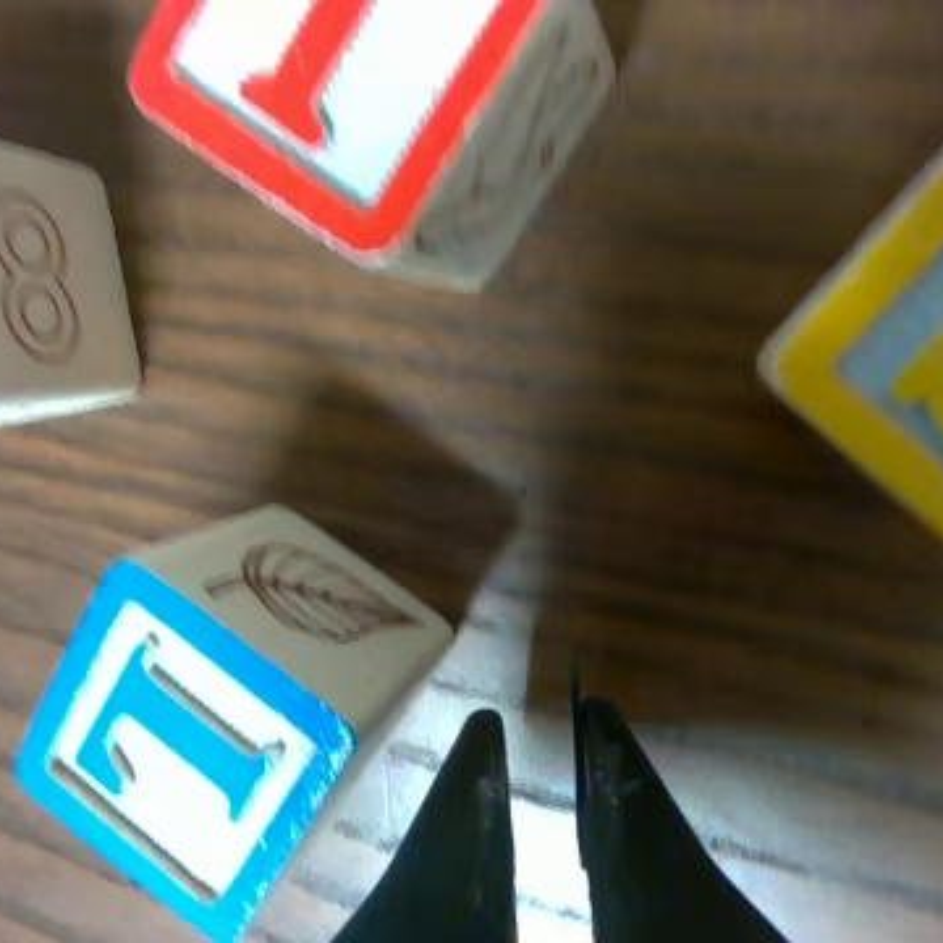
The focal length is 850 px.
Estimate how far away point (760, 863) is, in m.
0.102
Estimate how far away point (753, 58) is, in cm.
9.1
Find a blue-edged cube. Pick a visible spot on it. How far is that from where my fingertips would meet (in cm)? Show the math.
Where the fingertips would meet: pixel (516, 779), depth ~ 9.5 cm
Blue-edged cube: pixel (250, 653), depth ~ 8.0 cm
Forward = object depth - fingertip depth = 8.0 - 9.5 = -1.5 cm
Right of the fingertips ~ -2.5 cm
Down from the fingertips ~ -1.7 cm
Total distance = sqrt(forward**2 + right**2 + down**2) = sqrt((-1.5)**2 + (-2.5)**2 + (-1.7)**2) = 3.4 cm
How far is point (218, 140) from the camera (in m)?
0.074
